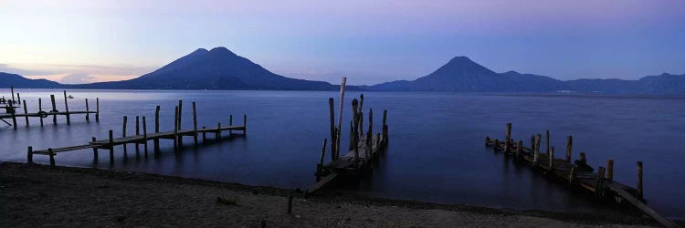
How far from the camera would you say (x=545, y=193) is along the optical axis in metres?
17.9

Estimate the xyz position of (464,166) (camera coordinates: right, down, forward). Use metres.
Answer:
(6.82, 2.94, 24.55)

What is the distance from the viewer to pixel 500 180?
2072 centimetres

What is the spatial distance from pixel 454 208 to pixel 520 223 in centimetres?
258

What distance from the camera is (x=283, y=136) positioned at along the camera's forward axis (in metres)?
38.6

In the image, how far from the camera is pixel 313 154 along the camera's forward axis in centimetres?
2783

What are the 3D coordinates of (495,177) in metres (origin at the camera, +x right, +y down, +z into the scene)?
(7.45, 3.09, 21.39)

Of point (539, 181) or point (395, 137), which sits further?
point (395, 137)

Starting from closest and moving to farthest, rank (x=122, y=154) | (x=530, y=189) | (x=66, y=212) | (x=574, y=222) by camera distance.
(x=66, y=212) < (x=574, y=222) < (x=530, y=189) < (x=122, y=154)

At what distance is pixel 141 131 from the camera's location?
4219cm

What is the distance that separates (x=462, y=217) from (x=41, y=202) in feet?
38.7

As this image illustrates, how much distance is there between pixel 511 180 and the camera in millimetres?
20656

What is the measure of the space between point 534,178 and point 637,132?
3169 centimetres

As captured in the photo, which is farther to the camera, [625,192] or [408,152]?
[408,152]

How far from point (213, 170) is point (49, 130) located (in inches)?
1058

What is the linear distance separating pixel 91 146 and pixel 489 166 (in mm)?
21262

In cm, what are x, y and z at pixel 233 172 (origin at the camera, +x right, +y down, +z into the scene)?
(-544, 293, 2186)

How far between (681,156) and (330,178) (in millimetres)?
25704

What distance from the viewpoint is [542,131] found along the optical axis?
148 feet

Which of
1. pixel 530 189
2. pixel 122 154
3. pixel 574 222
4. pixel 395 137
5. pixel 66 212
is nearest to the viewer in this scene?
pixel 66 212

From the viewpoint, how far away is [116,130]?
1612 inches

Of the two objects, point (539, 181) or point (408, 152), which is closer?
point (539, 181)

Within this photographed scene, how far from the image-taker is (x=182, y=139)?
3225 centimetres
